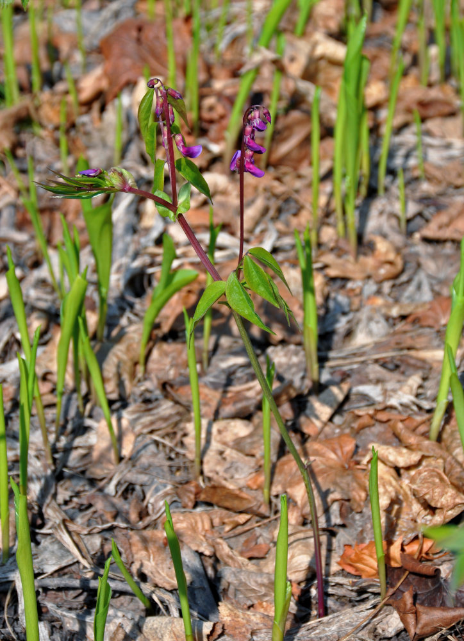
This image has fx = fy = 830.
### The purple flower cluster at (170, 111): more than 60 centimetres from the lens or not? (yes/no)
No.

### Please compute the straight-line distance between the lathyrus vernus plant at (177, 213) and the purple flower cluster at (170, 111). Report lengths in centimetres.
4.0

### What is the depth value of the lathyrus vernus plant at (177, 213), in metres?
0.323

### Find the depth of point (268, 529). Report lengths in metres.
0.462

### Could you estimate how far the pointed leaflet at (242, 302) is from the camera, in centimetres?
31.3

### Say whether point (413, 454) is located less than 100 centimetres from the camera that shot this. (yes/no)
Yes.

